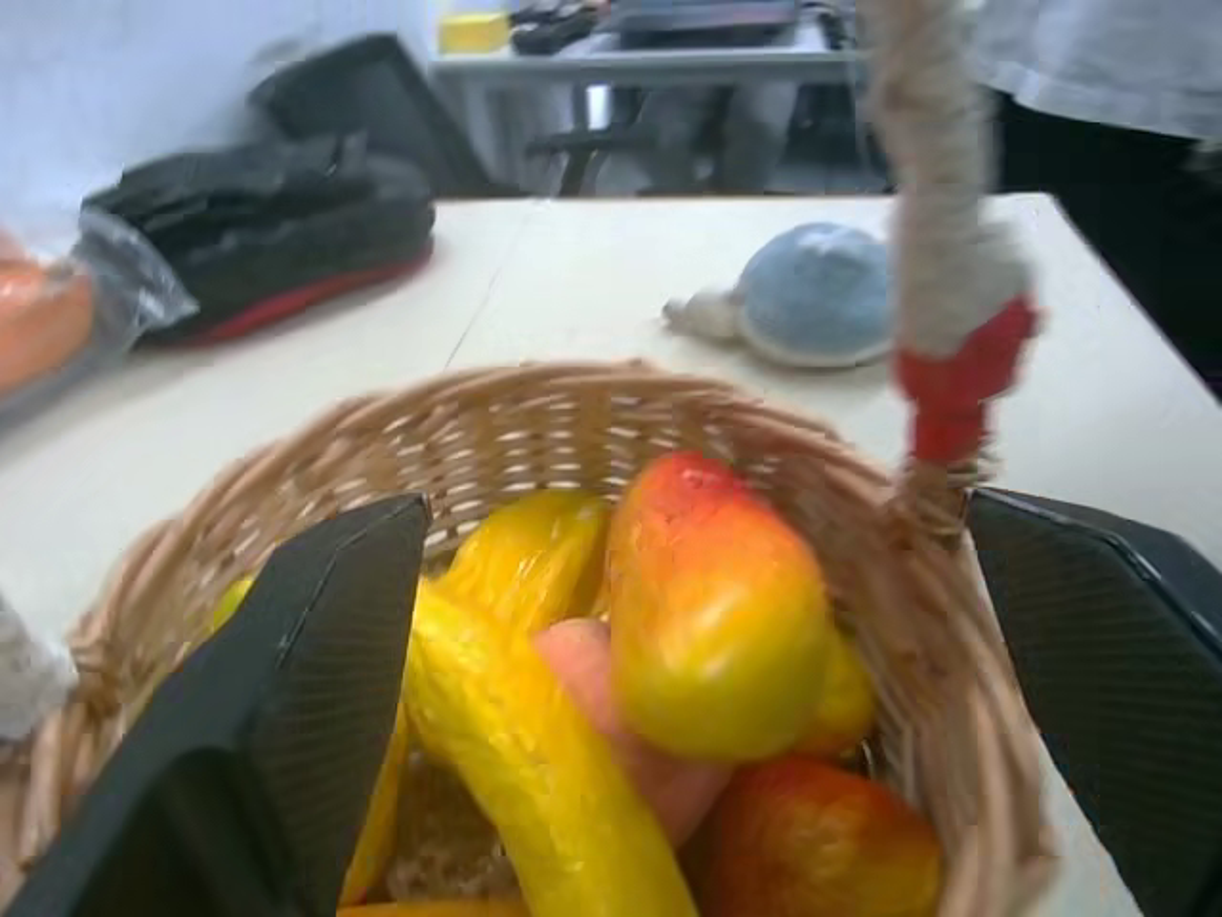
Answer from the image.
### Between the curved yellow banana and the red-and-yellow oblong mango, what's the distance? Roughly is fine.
Close to 4 centimeters.

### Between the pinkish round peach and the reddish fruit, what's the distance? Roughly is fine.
Close to 5 centimeters.

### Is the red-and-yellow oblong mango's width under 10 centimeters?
yep

